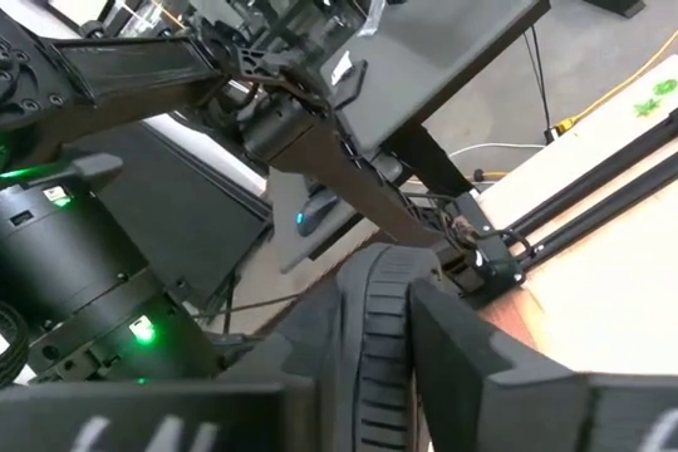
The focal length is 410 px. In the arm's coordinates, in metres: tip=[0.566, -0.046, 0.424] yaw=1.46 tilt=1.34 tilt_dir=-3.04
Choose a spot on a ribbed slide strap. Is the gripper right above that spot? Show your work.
Ribbed slide strap: at (382, 328)
Going straight down, the gripper lands at: (378, 294)
Gap right in the picture: about 0.002 m
Gap up in the picture: about -0.013 m
Picture right, in the arm's axes = (cos(yaw), sin(yaw)) = (cos(1.46), sin(1.46)) = (0.111, 0.994)
Picture up, in the arm's axes = (-sin(yaw), cos(yaw)) = (-0.994, 0.111)
Move = gap right * picture right + gap up * picture up = 0.002 * (0.111, 0.994) + (-0.013) * (-0.994, 0.111) = (0.013, 0.001) m
New position = tip + move = (0.566, -0.046) + (0.013, 0.001) = (0.579, -0.045) m
Distance to move = sqrt(0.013^2 + 0.001^2) = 0.013 m
Lined up (within 0.02 m)? 0.013 < 0.02, so yes
